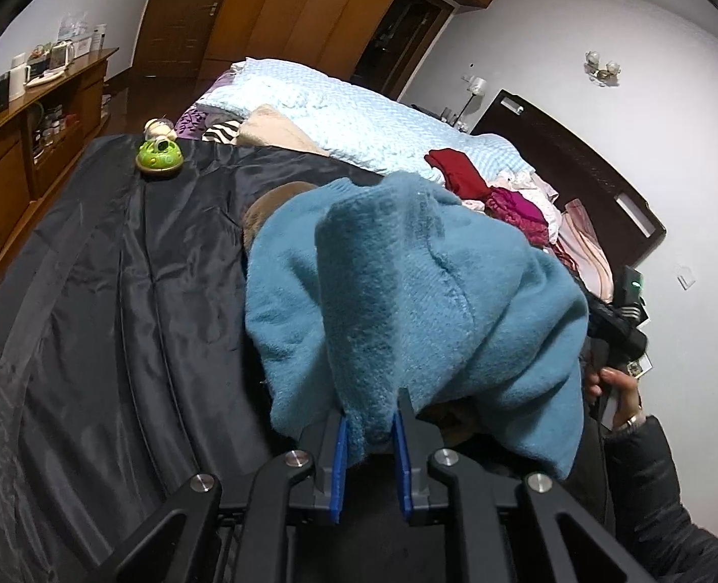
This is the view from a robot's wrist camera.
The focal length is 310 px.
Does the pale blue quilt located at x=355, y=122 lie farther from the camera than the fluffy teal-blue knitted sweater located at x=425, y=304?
yes
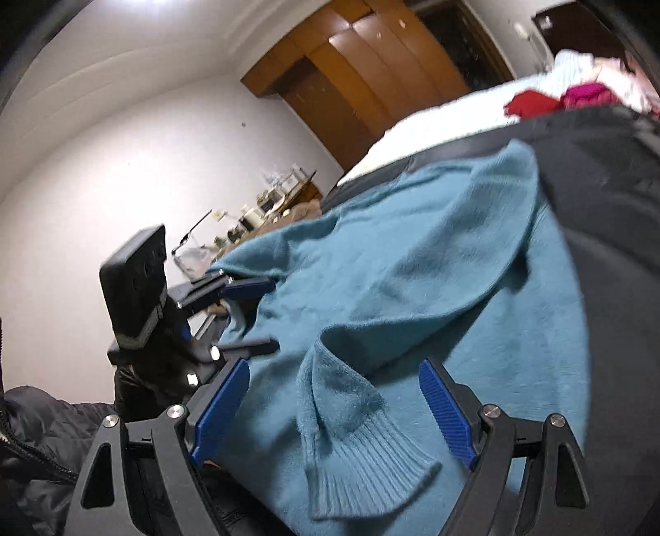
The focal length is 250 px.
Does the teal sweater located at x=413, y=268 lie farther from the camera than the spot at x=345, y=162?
no
